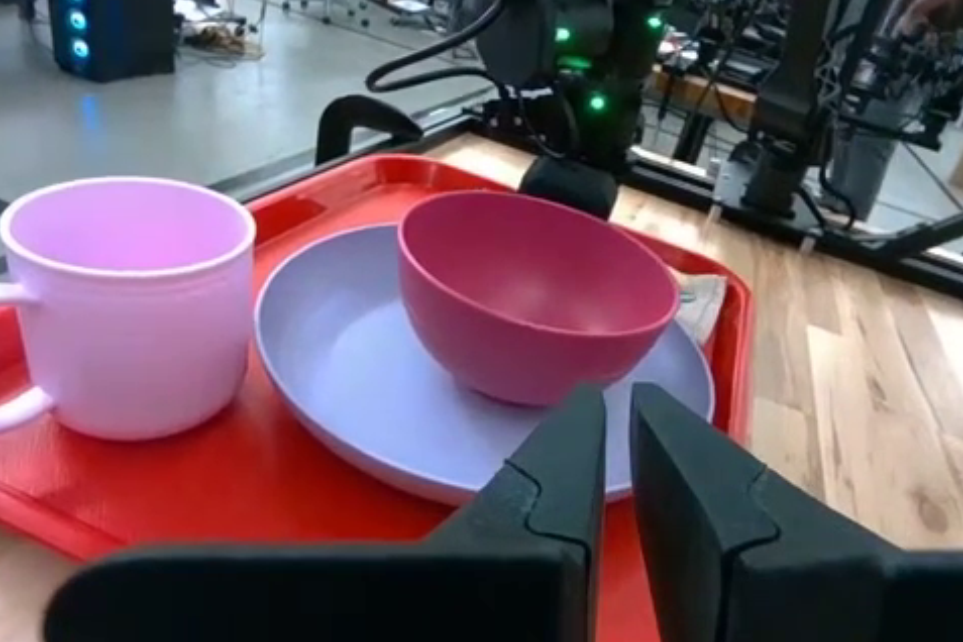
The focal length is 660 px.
How distant is the lavender mug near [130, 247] from the gripper fingertips (millimeters)? Leave out the unit.
287
remaining fingertip advance to the tray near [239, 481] (millimeters)? Leave out the unit.
141
distance left right from fingers to the tray (millimeters)?
left by 151
The tray: does the gripper go up or down in its camera picture to point straight at it?
down
